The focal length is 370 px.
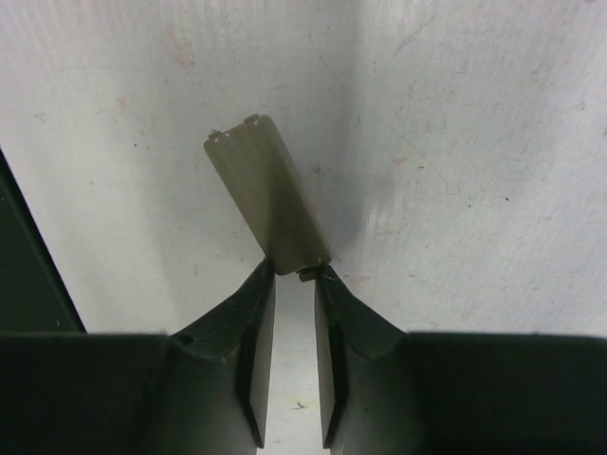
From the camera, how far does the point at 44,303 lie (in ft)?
0.566

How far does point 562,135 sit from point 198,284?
14.3 centimetres

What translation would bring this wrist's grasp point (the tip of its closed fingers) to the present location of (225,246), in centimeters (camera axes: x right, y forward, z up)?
(-2.7, -0.3, 1.1)

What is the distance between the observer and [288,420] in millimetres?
221

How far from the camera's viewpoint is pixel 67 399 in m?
0.030

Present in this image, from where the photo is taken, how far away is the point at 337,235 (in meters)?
0.140

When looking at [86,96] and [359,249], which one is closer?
[86,96]

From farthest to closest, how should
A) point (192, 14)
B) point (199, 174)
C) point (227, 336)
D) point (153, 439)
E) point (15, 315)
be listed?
point (15, 315) > point (199, 174) > point (192, 14) > point (227, 336) > point (153, 439)

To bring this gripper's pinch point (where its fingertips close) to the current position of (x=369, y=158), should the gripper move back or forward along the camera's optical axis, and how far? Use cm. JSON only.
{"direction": "back", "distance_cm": 2.8}

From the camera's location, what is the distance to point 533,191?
125 millimetres

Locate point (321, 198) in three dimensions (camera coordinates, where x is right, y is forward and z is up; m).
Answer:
(0.007, 0.131, 0.010)

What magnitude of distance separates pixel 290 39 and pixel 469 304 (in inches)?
4.95

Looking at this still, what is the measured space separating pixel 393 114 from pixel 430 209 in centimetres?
3.8

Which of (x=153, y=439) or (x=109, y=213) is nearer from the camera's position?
(x=153, y=439)

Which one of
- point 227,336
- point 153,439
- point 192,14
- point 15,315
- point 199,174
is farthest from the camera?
point 15,315

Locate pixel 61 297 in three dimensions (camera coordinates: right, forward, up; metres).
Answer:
(-0.110, 0.170, -0.033)

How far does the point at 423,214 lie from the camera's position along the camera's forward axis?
13.3cm

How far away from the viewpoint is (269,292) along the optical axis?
0.120 metres

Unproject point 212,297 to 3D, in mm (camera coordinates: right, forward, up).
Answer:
(-39, 163, -31)

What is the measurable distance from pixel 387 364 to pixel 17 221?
163 millimetres

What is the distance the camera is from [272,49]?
0.341 ft

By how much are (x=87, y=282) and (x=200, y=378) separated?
144 millimetres

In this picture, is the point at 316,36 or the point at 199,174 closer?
the point at 316,36

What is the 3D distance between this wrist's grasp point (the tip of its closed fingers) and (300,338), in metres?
0.044

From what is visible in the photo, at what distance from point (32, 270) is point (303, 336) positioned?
0.123 metres

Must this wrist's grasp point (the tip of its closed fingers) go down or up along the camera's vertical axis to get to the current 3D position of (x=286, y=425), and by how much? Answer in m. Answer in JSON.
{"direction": "down", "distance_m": 0.102}

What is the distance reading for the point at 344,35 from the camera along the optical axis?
0.331 feet
